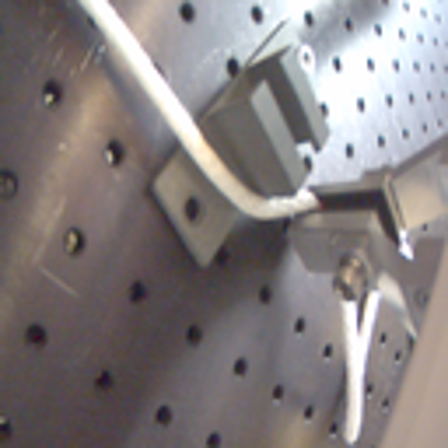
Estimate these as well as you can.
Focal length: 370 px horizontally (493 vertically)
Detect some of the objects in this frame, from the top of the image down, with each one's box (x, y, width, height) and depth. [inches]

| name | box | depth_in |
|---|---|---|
| white cable | [77, 0, 241, 220] | 5.1 |
| gray metal bracket | [154, 21, 175, 245] | 4.4 |

